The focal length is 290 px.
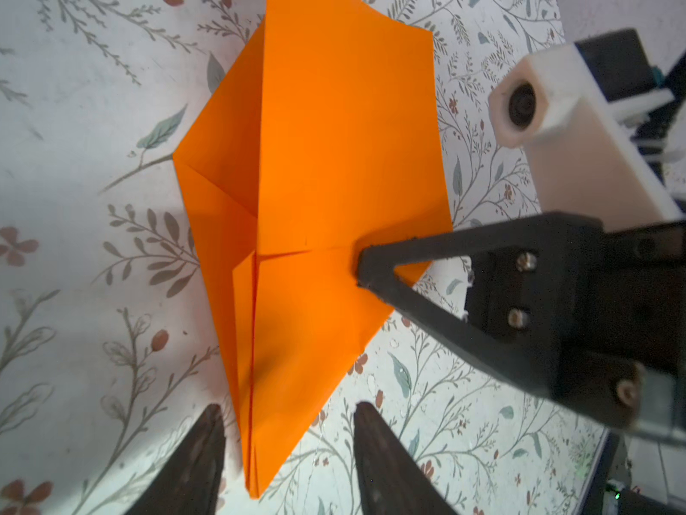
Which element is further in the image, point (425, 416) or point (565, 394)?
point (425, 416)

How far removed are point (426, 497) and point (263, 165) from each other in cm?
9.6

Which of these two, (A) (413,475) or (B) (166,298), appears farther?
(B) (166,298)

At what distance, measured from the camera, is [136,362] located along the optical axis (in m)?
0.098

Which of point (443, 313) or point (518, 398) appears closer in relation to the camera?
point (443, 313)

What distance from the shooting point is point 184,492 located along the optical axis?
57 millimetres

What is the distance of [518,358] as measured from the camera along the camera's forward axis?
12.0cm

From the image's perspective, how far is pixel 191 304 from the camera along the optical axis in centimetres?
11.2

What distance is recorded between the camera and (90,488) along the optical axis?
0.086 m

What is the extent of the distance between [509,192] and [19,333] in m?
0.375

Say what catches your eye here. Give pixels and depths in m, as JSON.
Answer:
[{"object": "orange paper", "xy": [329, 156], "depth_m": 0.119}]

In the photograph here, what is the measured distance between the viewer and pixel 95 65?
9.5 centimetres

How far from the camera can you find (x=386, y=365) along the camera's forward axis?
0.187 metres

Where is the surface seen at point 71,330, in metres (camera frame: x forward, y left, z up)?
(0.085, 0.094, -0.024)

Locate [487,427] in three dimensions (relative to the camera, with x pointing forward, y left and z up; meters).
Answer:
(0.258, -0.113, -0.129)

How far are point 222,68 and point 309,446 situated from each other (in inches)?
7.05

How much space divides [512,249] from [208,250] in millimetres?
126

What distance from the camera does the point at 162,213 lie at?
0.352ft
